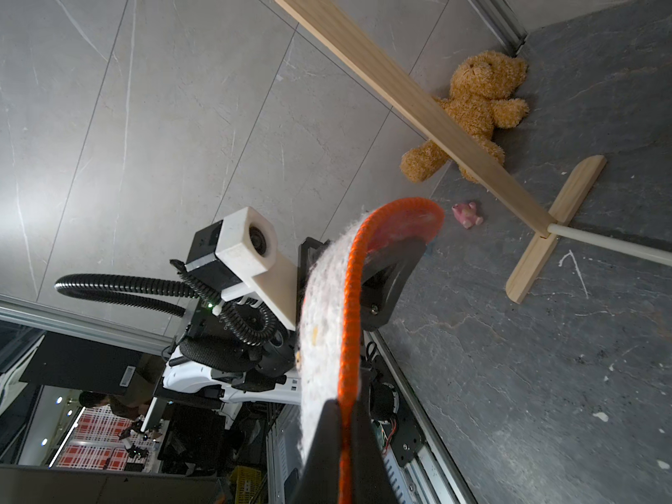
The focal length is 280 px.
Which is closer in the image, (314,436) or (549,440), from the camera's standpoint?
(314,436)

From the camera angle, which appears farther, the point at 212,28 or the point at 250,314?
the point at 212,28

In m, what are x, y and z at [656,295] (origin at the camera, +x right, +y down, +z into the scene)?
(0.357, 0.045, 0.299)

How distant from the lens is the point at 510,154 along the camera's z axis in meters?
0.53

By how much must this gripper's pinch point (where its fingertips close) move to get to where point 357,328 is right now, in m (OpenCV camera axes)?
(0.004, -0.024, 0.010)

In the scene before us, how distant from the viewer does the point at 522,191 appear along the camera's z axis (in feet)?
1.20

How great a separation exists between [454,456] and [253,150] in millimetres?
649

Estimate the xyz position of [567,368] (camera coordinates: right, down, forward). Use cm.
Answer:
(29.2, 13.7, 34.3)

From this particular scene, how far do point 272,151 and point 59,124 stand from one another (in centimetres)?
38.1

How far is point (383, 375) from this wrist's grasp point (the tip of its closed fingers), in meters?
0.55

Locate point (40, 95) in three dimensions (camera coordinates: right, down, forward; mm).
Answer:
(-524, -259, 523)

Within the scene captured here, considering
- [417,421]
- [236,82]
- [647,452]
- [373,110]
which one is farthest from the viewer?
[373,110]

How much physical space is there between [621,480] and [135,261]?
85.9 cm

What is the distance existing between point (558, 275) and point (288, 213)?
542 mm

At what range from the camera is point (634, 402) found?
28.5 cm

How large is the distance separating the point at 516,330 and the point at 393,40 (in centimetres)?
59.5

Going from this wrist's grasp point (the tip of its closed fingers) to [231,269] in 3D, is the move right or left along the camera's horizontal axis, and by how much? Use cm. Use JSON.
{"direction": "left", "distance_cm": 6.8}

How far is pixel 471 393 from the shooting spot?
43.6 centimetres

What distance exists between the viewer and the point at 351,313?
4.19 inches

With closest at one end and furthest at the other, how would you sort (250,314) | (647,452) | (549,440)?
(250,314) → (647,452) → (549,440)

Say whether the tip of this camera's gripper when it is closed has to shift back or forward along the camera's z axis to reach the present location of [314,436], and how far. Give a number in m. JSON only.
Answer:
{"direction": "back", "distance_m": 0.019}

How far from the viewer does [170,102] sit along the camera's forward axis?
564 millimetres

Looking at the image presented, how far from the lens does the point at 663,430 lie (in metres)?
0.26

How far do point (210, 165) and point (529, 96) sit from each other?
26.21 inches

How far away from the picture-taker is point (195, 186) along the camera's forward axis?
2.053 ft

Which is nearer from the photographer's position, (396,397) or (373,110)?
(396,397)

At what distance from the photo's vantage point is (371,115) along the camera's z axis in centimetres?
65.6
